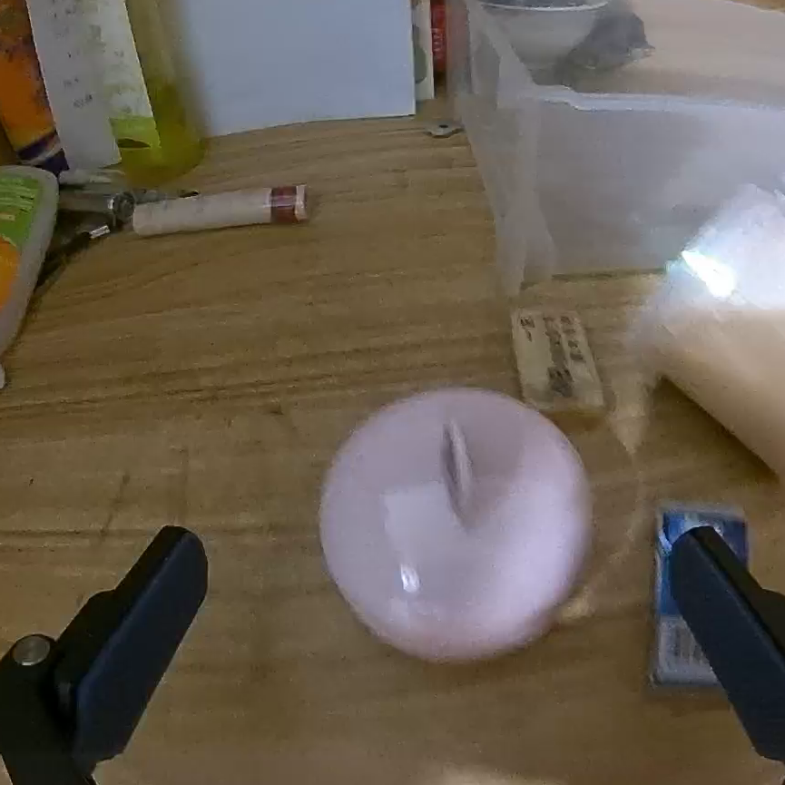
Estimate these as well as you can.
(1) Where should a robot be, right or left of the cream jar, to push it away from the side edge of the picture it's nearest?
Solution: Right
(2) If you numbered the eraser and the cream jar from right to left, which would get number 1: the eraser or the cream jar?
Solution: The cream jar
